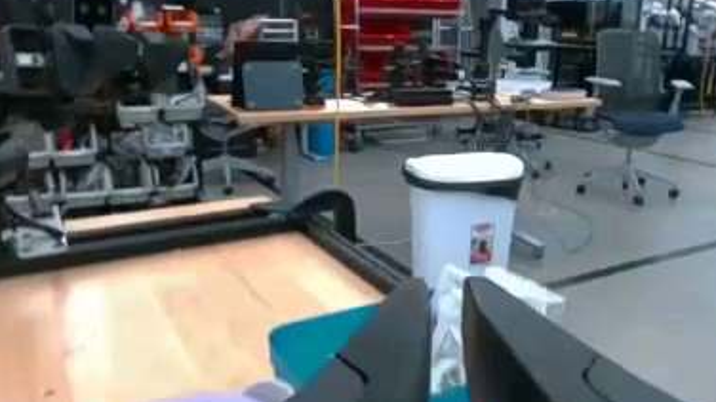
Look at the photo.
What distance is the surface at [604, 244] from the camera at? -> 3.15m
The surface at [414, 90] is how far from the camera? -> 2.77m
how far between the surface at [162, 153] and the surface at [263, 42] -> 0.57m
I need to know if the surface at [162, 153] is closer than 4m to the camera. -> Yes
Could you work out the distance between the surface at [393, 88] and the surface at [707, 305]? -> 1.63m
If you measured from the camera, how much farther would the surface at [393, 88] be than the surface at [263, 42]? -> 0.47m
What is the direct line distance between the surface at [389, 231] and the surface at [604, 244]? -> 1.13m
